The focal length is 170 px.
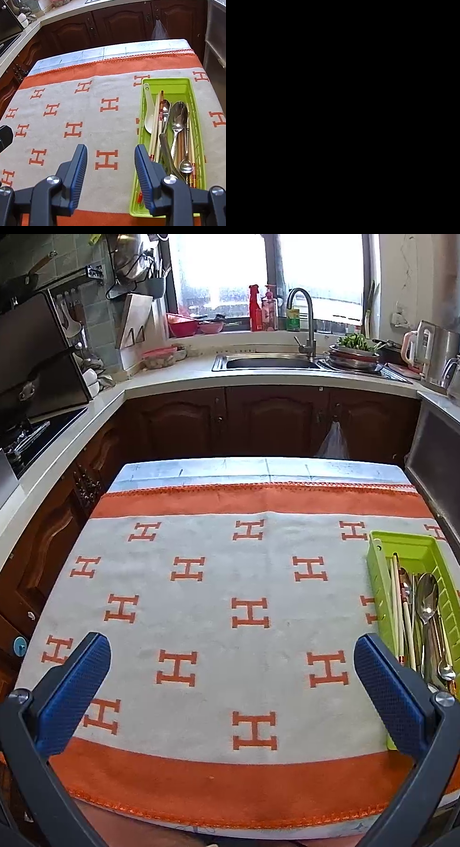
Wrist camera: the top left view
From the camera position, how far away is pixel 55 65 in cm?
62.4

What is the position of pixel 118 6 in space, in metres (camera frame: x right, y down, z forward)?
(0.036, -0.632, 0.833)

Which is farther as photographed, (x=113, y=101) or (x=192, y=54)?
(x=192, y=54)

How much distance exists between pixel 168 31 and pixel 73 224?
1103mm

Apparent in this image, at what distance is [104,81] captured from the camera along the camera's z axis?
478mm

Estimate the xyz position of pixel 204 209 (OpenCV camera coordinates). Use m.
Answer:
(0.049, 0.052, 0.066)

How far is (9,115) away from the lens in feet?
1.59

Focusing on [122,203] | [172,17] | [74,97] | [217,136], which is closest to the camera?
[122,203]

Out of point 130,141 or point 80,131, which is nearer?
point 130,141

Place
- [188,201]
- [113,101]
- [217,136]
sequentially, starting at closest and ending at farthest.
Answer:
[188,201] < [217,136] < [113,101]

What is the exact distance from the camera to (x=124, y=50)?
0.58 metres

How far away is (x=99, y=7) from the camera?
83.4cm

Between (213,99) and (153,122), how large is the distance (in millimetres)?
175

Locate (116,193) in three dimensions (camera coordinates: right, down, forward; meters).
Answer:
(0.007, 0.149, 0.278)

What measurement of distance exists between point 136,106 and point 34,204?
0.35 m

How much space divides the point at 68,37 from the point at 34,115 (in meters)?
0.74

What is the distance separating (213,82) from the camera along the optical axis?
962 millimetres

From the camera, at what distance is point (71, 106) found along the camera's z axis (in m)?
0.45

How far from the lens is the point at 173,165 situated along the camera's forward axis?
265mm

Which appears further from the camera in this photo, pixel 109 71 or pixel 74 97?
pixel 109 71

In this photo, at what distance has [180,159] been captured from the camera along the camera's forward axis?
28.3cm

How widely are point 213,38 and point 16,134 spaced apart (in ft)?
3.62

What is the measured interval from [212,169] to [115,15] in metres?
0.95
